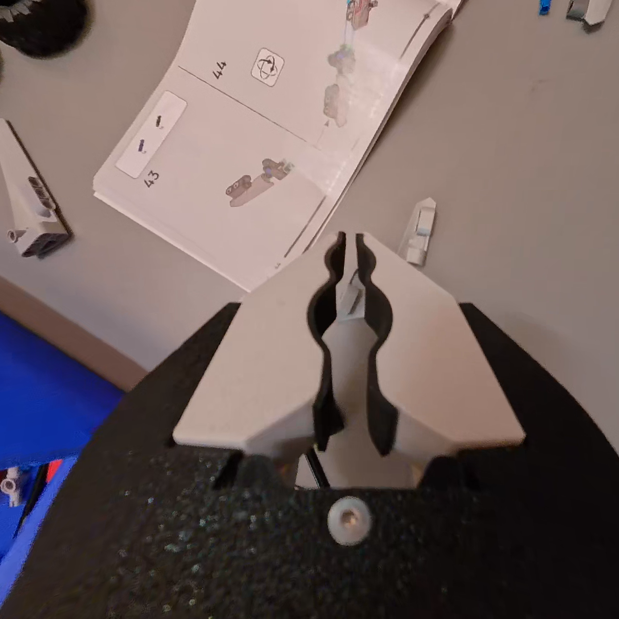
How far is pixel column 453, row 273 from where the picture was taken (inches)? 7.3 inches
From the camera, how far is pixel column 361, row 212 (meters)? 0.193 meters
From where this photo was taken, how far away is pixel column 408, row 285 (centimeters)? 10.1 centimeters
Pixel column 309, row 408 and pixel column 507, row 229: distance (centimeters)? 16.4 centimeters
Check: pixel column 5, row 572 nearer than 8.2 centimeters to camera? nope
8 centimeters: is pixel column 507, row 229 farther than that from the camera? yep
